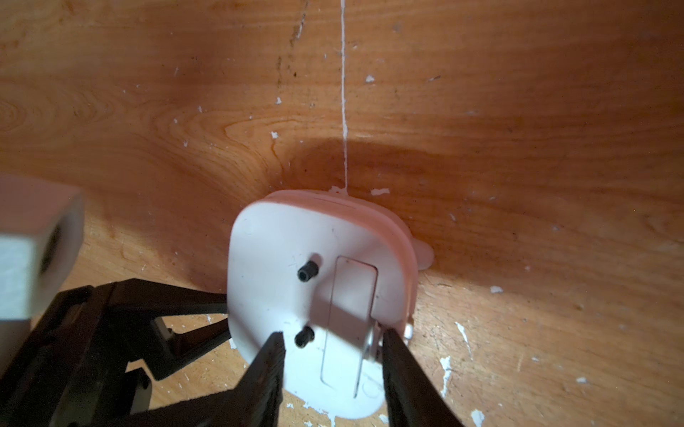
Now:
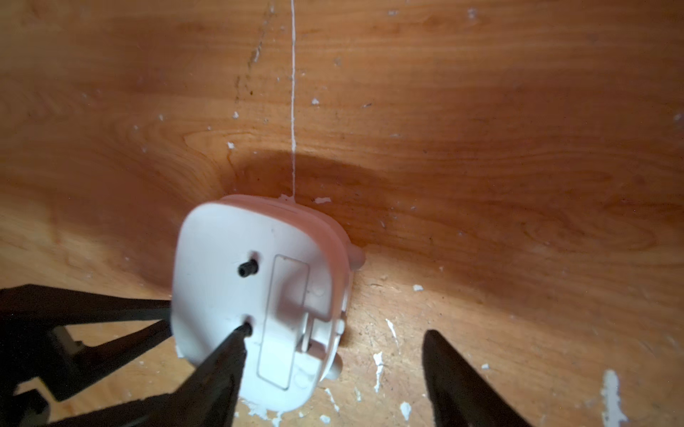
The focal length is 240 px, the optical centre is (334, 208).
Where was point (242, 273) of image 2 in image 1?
[302, 277]
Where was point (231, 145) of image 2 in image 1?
[275, 135]
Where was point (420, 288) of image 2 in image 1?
[499, 290]
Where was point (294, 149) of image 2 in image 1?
[345, 136]
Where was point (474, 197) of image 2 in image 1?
[576, 184]
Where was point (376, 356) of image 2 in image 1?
[443, 360]
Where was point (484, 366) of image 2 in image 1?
[580, 380]
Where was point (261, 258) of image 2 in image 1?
[321, 260]
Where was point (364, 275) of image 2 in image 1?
[429, 274]
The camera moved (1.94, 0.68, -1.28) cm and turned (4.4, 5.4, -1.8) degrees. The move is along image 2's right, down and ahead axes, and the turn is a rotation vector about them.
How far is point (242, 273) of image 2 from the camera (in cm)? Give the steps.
In image 1: (302, 277)
Lens distortion: small
Corrected for the turn = (302, 277) rotated by (-4.4, -5.4, 1.8) degrees = (275, 297)
Parallax in x = 275 - 242 = 33 px
Pixels from centre = 275 - 334 = -59 px
Depth = (focal length * move right - pixels from centre * move ahead) / parallax = (240 * 1.94 - (-59) * (-1.28)) / 33 = (465.6 - 75.52) / 33 = 390.08 / 33 = 11.8 cm
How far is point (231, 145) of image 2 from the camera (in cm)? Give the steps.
In image 1: (275, 135)
Lens distortion: small
Corrected for the turn = (275, 135) rotated by (-4.4, -5.4, 1.8) degrees = (254, 151)
Parallax in x = 254 - 231 = 23 px
Pixels from centre = 254 - 334 = -80 px
Depth = (focal length * move right - pixels from centre * move ahead) / parallax = (240 * 1.94 - (-80) * (-1.28)) / 23 = (465.6 - 102.4) / 23 = 363.2 / 23 = 15.8 cm
